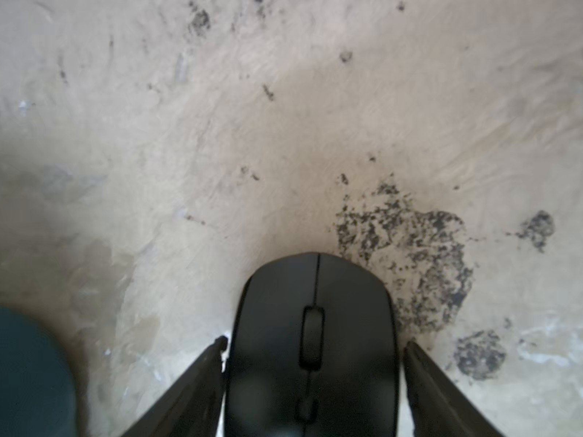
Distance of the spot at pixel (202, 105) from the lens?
Roughly 98 millimeters

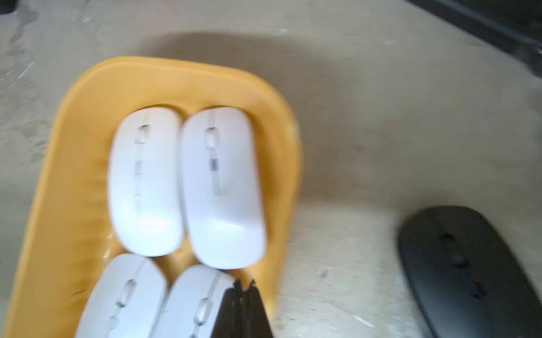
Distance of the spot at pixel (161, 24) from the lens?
Roughly 224 millimeters

